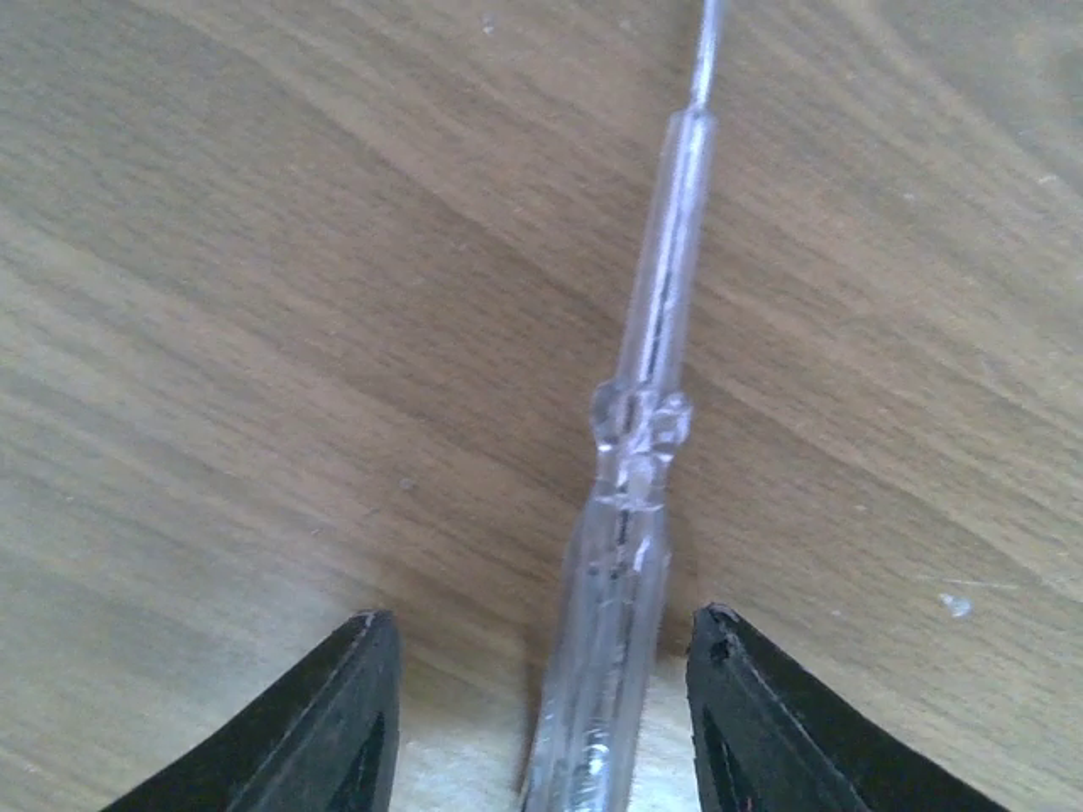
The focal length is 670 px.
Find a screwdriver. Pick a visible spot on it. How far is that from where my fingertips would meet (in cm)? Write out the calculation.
Where the fingertips would meet: pixel (544, 651), depth ~ 9.5 cm
Screwdriver: pixel (615, 574), depth ~ 9.6 cm
Ahead = object depth - fingertip depth = 9.6 - 9.5 = 0.1 cm
Right of the fingertips ~ 1.0 cm
Down from the fingertips ~ -1.1 cm
Distance = sqrt(ahead**2 + right**2 + down**2) = sqrt(0.1**2 + 1.0**2 + (-1.1)**2) = 1.5 cm
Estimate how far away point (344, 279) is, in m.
0.092
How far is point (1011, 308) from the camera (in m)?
0.097
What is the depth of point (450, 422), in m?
0.095
